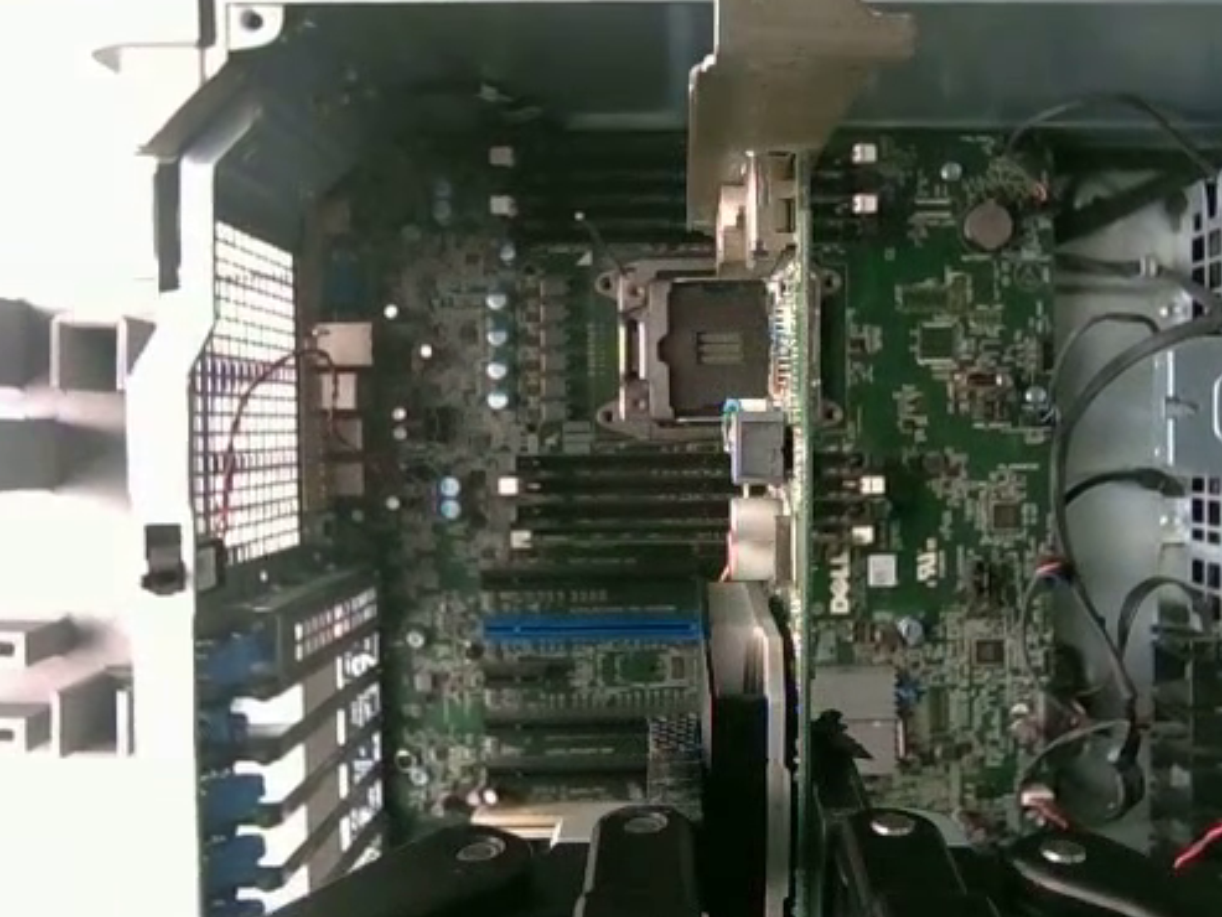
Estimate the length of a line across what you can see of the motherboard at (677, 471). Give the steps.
Actual size: about 29.6 cm
Endpoints: (333, 482), (1044, 461)
Size in pixels = sqrt((1044 - 333)^2 + (482 - 461)^2) = 711 px
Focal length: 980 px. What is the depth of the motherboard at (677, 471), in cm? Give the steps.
Distance = focal length * actual size / size in pixels = 980 * 29.6 / 711 = 40.8 cm
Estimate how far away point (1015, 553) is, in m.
0.416
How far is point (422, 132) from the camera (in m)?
0.396
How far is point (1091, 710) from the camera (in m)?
0.419
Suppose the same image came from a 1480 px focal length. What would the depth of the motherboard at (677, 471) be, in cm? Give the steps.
Distance = focal length * actual size / size in pixels = 1480 * 29.6 / 711 = 61.6 cm
